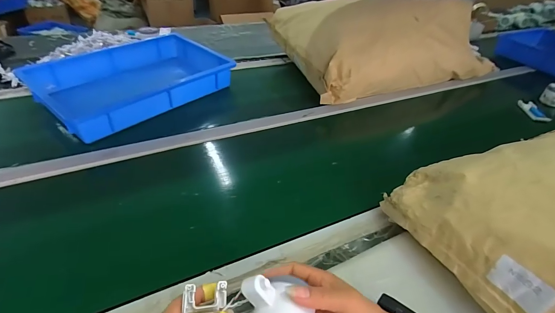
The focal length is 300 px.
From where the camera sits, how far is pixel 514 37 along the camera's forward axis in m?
1.173

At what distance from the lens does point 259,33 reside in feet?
4.130

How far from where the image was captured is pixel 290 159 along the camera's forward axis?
2.678 ft

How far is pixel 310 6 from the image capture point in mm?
889

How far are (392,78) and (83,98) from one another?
793 mm

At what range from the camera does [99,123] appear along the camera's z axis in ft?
2.032

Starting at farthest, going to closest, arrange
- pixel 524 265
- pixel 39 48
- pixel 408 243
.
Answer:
1. pixel 39 48
2. pixel 408 243
3. pixel 524 265

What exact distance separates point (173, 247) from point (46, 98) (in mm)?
449

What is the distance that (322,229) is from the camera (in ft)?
1.562

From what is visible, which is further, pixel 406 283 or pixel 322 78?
pixel 322 78

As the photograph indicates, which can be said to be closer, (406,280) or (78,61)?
(406,280)

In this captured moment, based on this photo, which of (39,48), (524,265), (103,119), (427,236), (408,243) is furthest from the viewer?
(39,48)

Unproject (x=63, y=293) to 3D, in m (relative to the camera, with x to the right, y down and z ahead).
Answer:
(-0.450, 0.289, 0.636)

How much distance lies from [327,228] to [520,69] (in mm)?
1116

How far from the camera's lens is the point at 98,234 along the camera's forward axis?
0.695 meters

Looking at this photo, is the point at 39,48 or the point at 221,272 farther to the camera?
the point at 39,48

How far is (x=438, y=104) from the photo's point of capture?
96.3 cm

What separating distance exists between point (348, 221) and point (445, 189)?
15.5 cm

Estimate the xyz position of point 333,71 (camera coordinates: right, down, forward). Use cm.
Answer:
(14.2, -21.1, 73.9)

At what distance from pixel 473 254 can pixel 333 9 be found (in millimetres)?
723

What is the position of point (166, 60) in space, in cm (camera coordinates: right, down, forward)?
(-34.2, -29.6, 93.3)

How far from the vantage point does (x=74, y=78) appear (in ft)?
2.557

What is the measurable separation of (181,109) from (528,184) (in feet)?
2.396
